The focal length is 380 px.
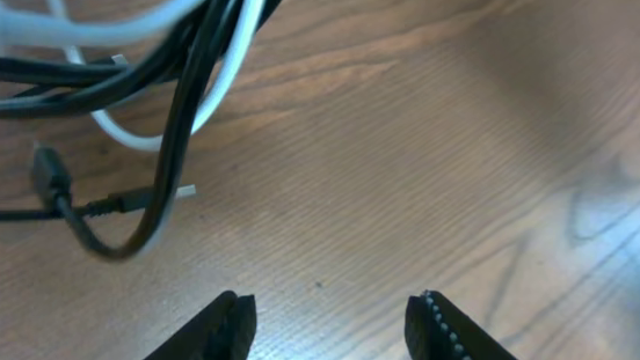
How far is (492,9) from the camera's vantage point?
1.184 ft

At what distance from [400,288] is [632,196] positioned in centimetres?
28.9

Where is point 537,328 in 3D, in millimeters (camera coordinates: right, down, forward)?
(179, 122, 302)

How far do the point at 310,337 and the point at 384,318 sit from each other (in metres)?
0.055

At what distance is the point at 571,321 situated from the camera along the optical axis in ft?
1.031

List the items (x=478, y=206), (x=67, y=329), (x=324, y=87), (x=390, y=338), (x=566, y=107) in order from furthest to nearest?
(x=566, y=107) → (x=478, y=206) → (x=324, y=87) → (x=390, y=338) → (x=67, y=329)

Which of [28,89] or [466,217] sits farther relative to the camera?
[466,217]

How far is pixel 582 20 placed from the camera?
0.405 metres

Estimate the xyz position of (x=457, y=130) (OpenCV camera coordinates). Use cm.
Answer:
(11.7, -4.2, 31.7)

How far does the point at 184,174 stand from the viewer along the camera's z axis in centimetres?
24.0

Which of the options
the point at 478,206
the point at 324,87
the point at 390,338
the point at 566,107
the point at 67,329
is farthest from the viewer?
the point at 566,107

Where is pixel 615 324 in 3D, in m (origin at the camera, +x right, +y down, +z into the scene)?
(0.268, 0.132, 0.330)

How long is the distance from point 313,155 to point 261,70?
0.236ft

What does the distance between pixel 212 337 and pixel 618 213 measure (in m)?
0.427

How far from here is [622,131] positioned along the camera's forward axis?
0.388m

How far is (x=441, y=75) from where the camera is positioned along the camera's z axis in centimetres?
32.3

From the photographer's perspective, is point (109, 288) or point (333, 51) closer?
point (109, 288)

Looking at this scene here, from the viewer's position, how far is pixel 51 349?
202mm

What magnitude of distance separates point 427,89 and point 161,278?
24.5cm

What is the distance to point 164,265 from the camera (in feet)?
0.742

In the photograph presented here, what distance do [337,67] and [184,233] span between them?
0.165m

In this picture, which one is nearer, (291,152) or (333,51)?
(291,152)

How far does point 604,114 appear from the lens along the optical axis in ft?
1.261
